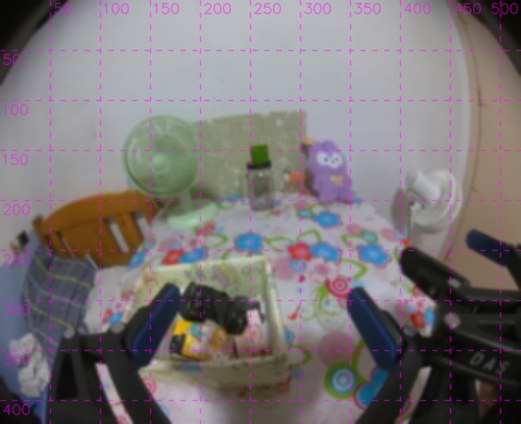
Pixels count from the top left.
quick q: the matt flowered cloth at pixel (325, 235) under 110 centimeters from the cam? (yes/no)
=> Yes.
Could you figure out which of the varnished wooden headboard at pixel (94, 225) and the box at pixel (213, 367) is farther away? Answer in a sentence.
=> That's the varnished wooden headboard.
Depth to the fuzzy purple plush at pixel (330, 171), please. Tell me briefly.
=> Close to 57.9 centimeters.
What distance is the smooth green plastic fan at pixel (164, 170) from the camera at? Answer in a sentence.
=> Its depth is about 41.7 centimeters.
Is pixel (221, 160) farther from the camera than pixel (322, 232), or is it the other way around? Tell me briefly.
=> Probably pixel (221, 160).
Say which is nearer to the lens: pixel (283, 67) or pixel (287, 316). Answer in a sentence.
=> Pixel (287, 316) is in front.
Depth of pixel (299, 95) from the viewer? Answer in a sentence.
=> Its depth is about 55.1 centimeters.
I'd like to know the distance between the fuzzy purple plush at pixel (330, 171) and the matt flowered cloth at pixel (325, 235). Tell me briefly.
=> Best guess: 23.0 centimeters.
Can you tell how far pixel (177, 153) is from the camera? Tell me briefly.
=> 40.9 centimeters or so.
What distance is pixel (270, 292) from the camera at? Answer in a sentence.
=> It's 22.5 centimeters away.
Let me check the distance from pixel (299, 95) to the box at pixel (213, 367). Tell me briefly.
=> Straight line: 71.4 centimeters.
